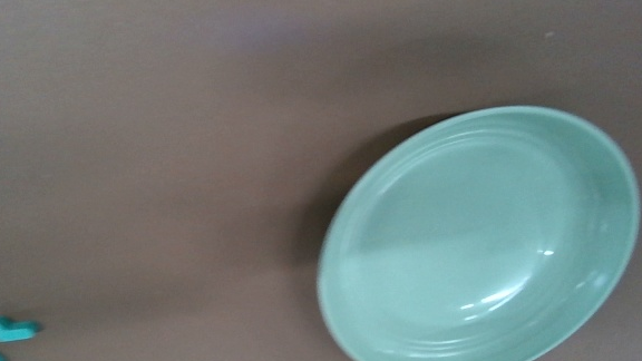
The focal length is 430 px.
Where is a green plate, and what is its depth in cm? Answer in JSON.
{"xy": [474, 241], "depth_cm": 28.2}
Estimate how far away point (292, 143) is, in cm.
24.6
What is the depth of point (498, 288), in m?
0.30
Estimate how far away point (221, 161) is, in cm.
24.8
